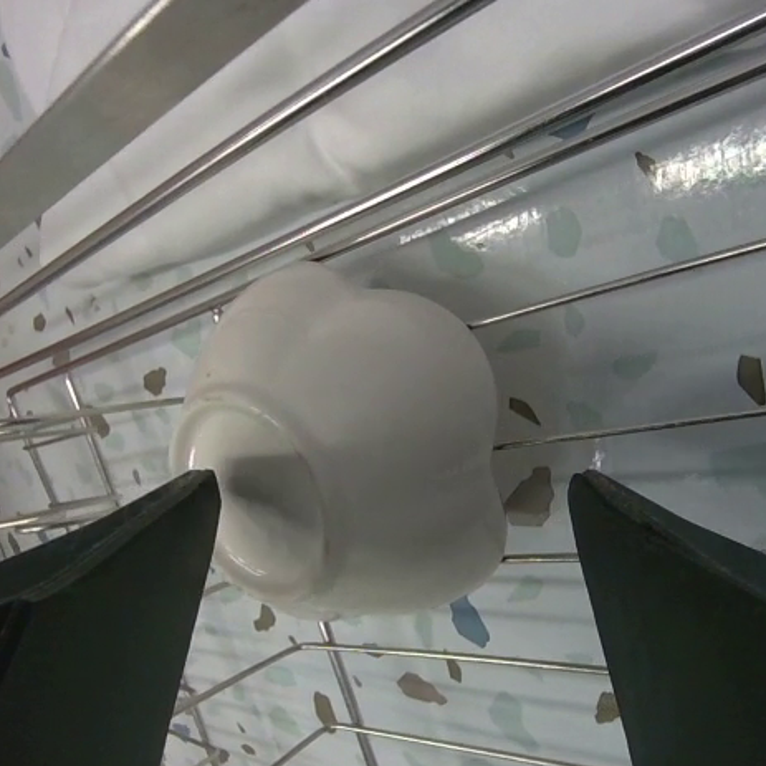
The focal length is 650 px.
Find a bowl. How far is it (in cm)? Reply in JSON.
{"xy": [351, 440], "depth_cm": 13.4}
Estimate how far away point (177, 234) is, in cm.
20.8
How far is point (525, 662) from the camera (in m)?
0.204
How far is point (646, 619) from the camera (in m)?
0.104
